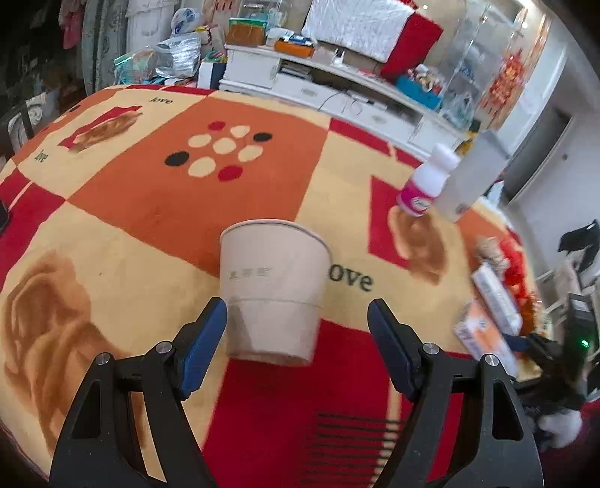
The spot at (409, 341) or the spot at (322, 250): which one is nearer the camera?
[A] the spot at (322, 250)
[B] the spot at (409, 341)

B

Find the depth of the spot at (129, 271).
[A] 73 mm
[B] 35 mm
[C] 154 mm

C

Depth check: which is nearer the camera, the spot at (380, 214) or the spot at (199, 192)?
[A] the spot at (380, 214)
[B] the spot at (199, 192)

B

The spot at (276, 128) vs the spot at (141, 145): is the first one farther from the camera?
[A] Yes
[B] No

A

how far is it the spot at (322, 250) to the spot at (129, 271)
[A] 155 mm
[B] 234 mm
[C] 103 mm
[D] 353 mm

A

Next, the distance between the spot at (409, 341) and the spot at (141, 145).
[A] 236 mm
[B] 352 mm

B

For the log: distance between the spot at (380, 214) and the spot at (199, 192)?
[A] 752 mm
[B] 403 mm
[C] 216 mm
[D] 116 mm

C

